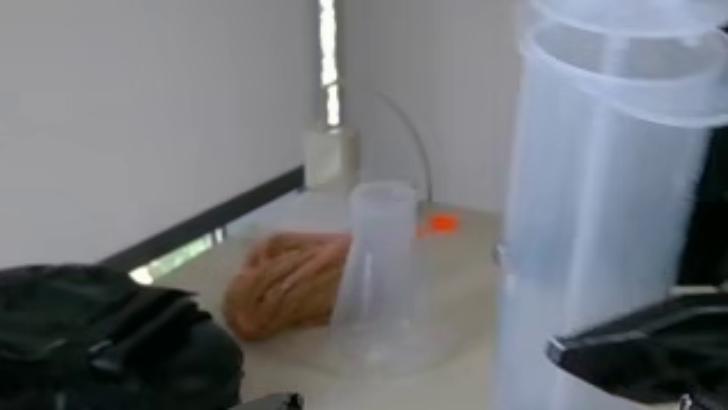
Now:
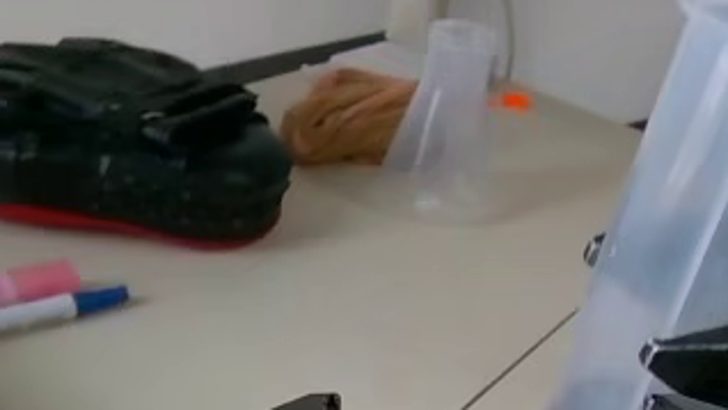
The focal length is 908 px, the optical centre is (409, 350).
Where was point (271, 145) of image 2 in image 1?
[219, 339]
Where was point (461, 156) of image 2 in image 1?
[403, 307]
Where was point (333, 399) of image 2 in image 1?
on the gripper
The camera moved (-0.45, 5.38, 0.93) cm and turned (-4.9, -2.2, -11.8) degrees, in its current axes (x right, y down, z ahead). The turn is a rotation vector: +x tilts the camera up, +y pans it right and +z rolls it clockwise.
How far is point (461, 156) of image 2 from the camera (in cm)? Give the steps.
Same point in image 1: (403, 307)
Lens distortion: small
With the camera's turn undone = (403, 307) rotated by (4.9, 2.2, 11.8) degrees = (455, 232)
Parallax in y = 232 − 156 = 76 px
Pixels from centre = 232 − 350 = -118 px
Depth = (focal length × move down − pixels from centre × move ahead) / parallax = (908 × 5.38 − (-118) × 0.93) / 76 = (4885.04 − (-109.74)) / 76 = 4994.78 / 76 = 65.7 cm
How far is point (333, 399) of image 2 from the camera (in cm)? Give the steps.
Same point in image 1: it moves with the camera, so can't triangulate
Estimated depth ≈ 9.7 cm
